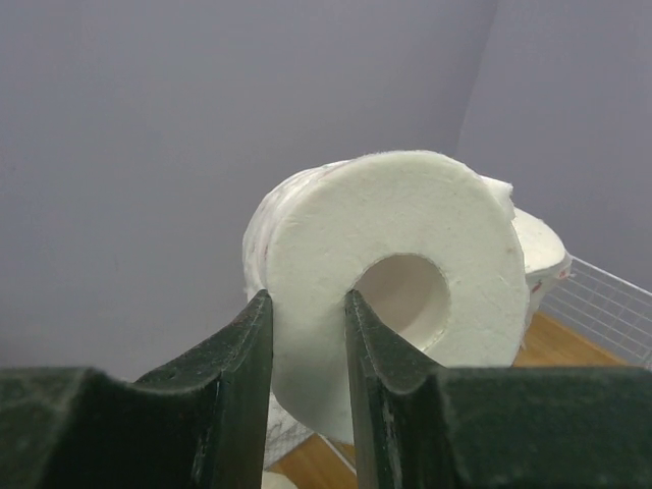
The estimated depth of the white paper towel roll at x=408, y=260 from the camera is 15.1 centimetres.
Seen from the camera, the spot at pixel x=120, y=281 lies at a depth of 55.3 centimetres.
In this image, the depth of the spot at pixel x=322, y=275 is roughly 13.7 centimetres.
